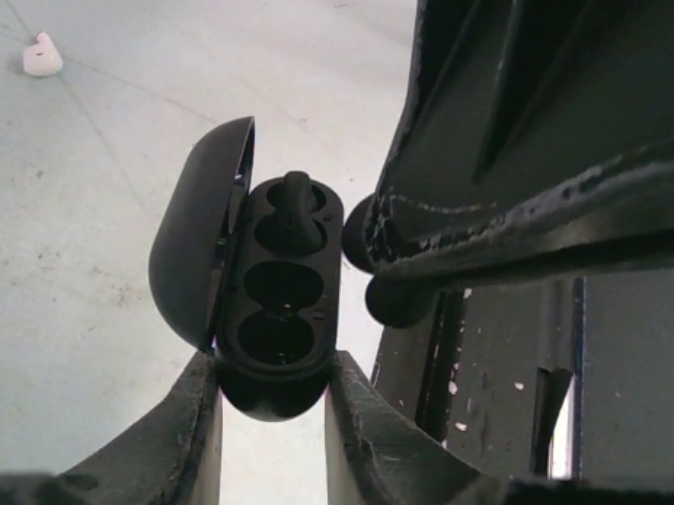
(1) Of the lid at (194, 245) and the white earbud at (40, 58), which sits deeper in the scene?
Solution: white earbud
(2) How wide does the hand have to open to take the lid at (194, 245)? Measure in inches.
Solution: 0.5
